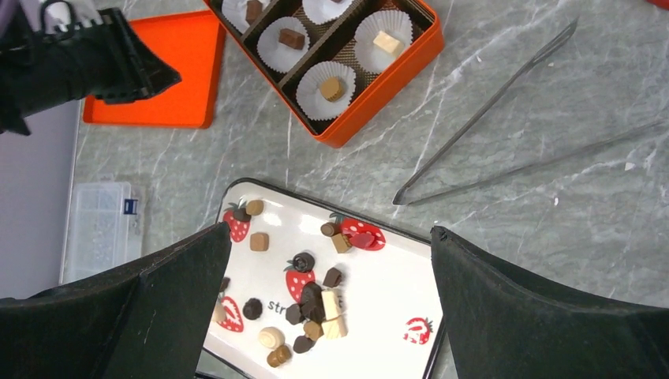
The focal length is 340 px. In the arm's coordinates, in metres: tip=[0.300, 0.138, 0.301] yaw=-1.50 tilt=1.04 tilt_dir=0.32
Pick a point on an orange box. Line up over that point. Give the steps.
Orange box: at (333, 133)
Spot straight below the gripper: (433, 230)
Offset right in the picture: about -0.109 m
Offset up in the picture: about 0.119 m
Picture right, in the arm's axes = (cos(yaw), sin(yaw)) = (cos(-1.50), sin(-1.50)) = (0.071, -0.997)
Picture up, in the arm's axes = (-sin(yaw), cos(yaw)) = (0.997, 0.071)
Move = offset right * picture right + offset up * picture up = -0.109 * (0.071, -0.997) + 0.119 * (0.997, 0.071) = (0.111, 0.117) m
Goal = tip + move = (0.300, 0.138) + (0.111, 0.117) = (0.411, 0.255) m
Length of the move = sqrt(0.111^2 + 0.117^2) = 0.161 m
Lined up to begin with (within 0.02 m)? 0.161 >= 0.02, so no
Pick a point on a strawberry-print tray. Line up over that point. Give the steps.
Strawberry-print tray: at (391, 307)
Spot straight below the gripper: (433, 230)
Offset right in the picture: about -0.054 m
Offset up in the picture: about -0.093 m
Picture right, in the arm's axes = (cos(yaw), sin(yaw)) = (cos(-1.50), sin(-1.50)) = (0.071, -0.997)
Picture up, in the arm's axes = (-sin(yaw), cos(yaw)) = (0.997, 0.071)
Move = offset right * picture right + offset up * picture up = -0.054 * (0.071, -0.997) + (-0.093) * (0.997, 0.071) = (-0.097, 0.047) m
Goal = tip + move = (0.300, 0.138) + (-0.097, 0.047) = (0.203, 0.185) m
Length of the move = sqrt((-0.097)^2 + 0.047^2) = 0.108 m
Lined up to begin with (within 0.02 m)? 0.108 >= 0.02, so no
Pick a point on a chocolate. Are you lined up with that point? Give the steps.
Chocolate: at (252, 311)
Spot straight below the gripper: (433, 230)
Offset right in the picture: about -0.250 m
Offset up in the picture: about -0.113 m
Picture right, in the arm's axes = (cos(yaw), sin(yaw)) = (cos(-1.50), sin(-1.50)) = (0.071, -0.997)
Picture up, in the arm's axes = (-sin(yaw), cos(yaw)) = (0.997, 0.071)
Move = offset right * picture right + offset up * picture up = -0.250 * (0.071, -0.997) + (-0.113) * (0.997, 0.071) = (-0.130, 0.241) m
Goal = tip + move = (0.300, 0.138) + (-0.130, 0.241) = (0.170, 0.379) m
Length of the move = sqrt((-0.130)^2 + 0.241^2) = 0.274 m
Lined up (within 0.02 m)? 0.274 >= 0.02, so no
